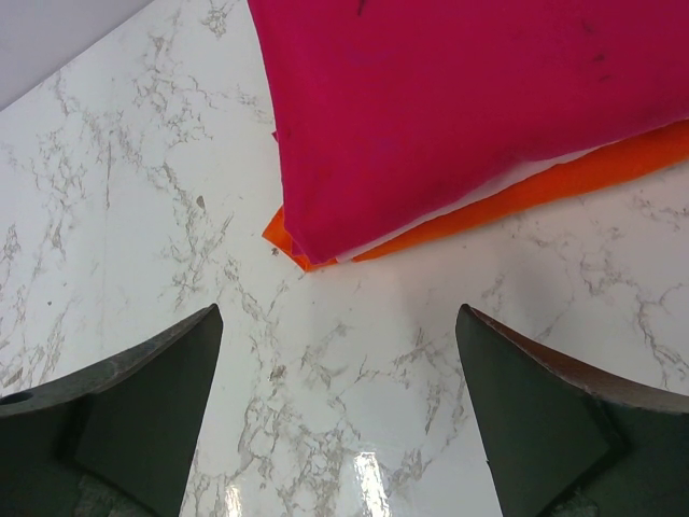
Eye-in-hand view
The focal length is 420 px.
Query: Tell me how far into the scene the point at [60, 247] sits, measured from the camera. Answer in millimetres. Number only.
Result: 411
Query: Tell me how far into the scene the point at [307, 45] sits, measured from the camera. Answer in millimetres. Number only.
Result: 241
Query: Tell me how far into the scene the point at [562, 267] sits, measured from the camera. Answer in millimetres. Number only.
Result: 213
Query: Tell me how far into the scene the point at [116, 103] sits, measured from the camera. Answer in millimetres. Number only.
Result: 455
